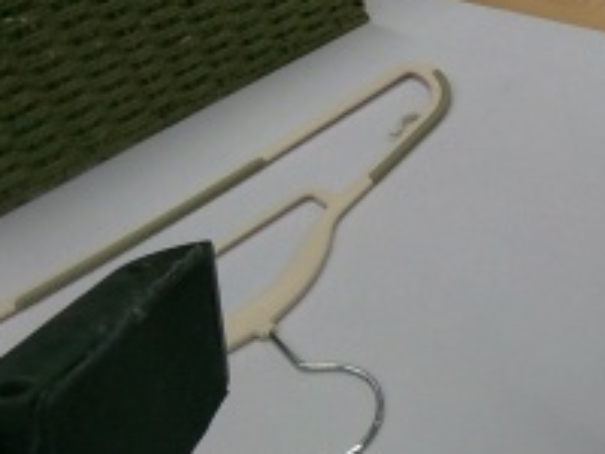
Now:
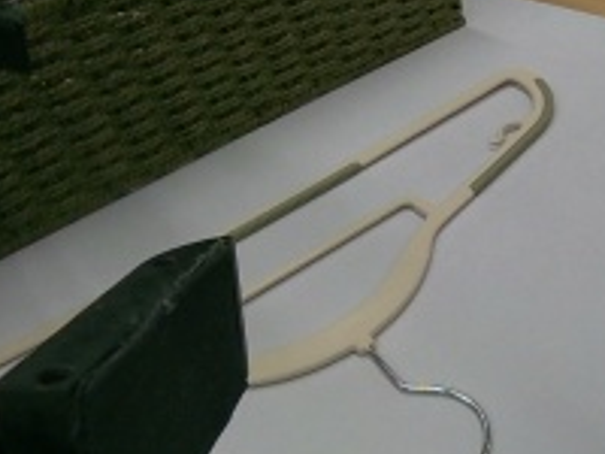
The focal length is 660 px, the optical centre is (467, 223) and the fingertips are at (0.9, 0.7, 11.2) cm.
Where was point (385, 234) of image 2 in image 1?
[287, 225]
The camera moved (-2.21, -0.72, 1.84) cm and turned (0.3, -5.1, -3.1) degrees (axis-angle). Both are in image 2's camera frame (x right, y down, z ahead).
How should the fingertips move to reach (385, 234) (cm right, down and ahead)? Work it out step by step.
Same point in image 1: (287, 225)
Lens distortion: small
Without the rotation = (287, 225) rotated by (-0.3, 5.1, 3.1) degrees = (349, 220)
Shift in x = 349 - 385 = -36 px
Pixels from centre = 349 - 467 = -118 px
Depth = (focal length * move right - pixels from centre * move ahead) / shift = (660 * (-2.21) - (-118) * 1.84) / (-36) = (-1458.6 - (-217.12)) / (-36) = -1241.48 / (-36) = 34.5 cm
Right of the camera = (x - centre x) * depth / focal length = (385 - 467) * 34.5 / 660 = -4.3 cm
Down from the camera = (y - centre y) * depth / focal length = (234 - 223) * 34.5 / 660 = 0.6 cm
From the fingertips = (right, down, depth) - fingertips = (-4.3, 0.6, 34.5) - (0.9, 0.7, 11.2) = (-5.2, -0.1, 23.3) cm
Would closing now pinch that exact spot? no
